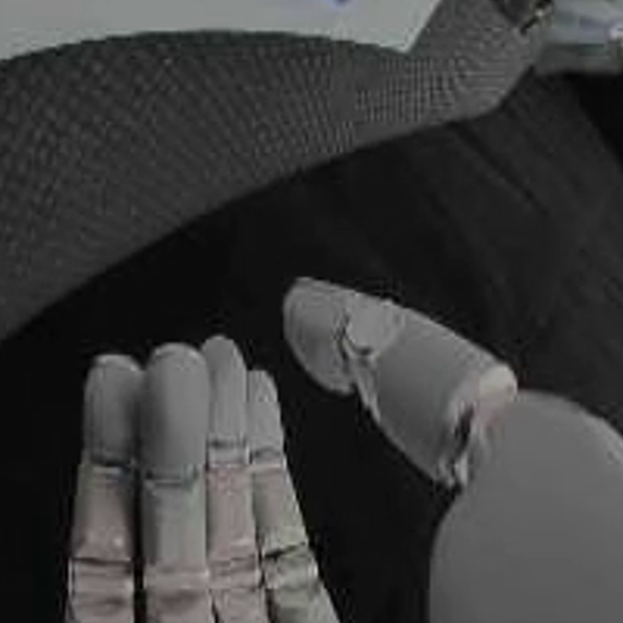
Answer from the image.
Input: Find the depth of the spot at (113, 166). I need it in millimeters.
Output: 226 millimetres
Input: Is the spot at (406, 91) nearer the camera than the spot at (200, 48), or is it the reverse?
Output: The spot at (200, 48)
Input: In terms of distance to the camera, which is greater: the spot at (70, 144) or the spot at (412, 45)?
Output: The spot at (412, 45)
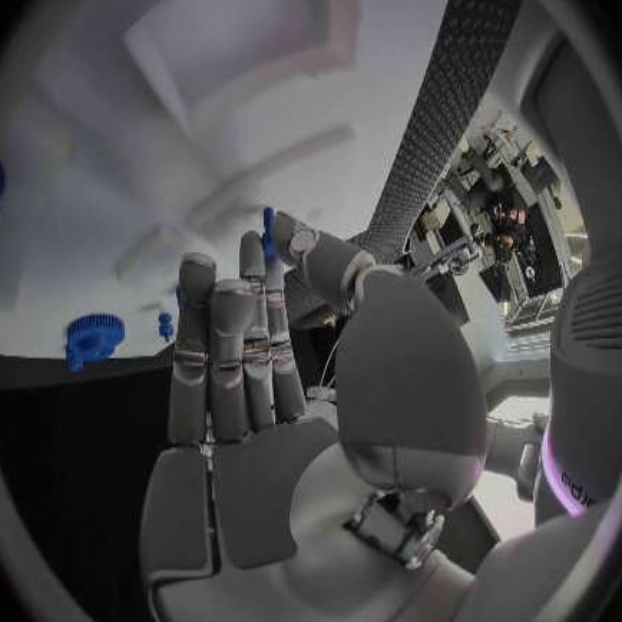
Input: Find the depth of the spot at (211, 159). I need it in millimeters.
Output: 76 millimetres
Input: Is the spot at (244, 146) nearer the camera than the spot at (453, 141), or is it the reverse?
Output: The spot at (244, 146)
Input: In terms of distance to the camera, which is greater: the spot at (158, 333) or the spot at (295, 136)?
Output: The spot at (158, 333)
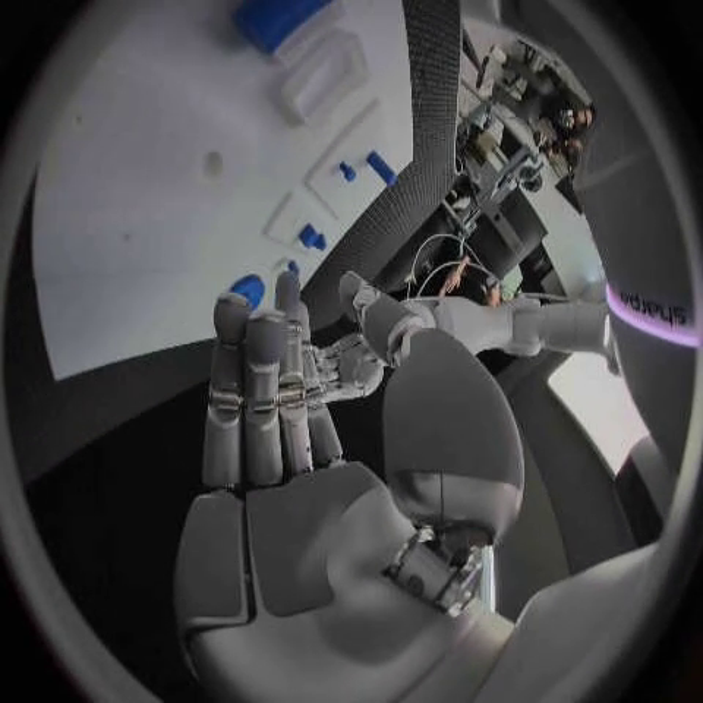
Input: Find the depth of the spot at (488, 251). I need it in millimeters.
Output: 948 millimetres
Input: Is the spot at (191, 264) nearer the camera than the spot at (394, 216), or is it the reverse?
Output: The spot at (191, 264)
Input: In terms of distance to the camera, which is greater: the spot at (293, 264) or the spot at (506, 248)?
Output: The spot at (506, 248)
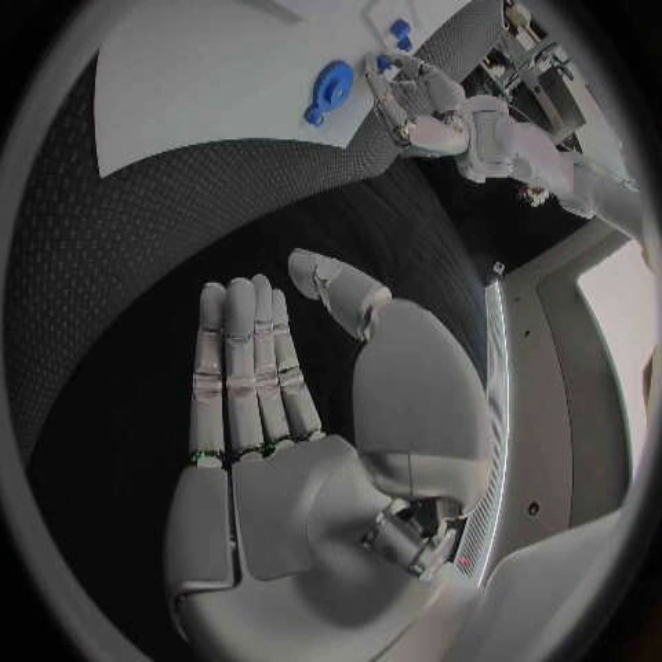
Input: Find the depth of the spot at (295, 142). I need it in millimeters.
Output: 208 millimetres
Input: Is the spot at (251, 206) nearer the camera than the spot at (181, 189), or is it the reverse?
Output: The spot at (181, 189)
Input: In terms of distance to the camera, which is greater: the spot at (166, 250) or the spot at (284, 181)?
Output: The spot at (284, 181)
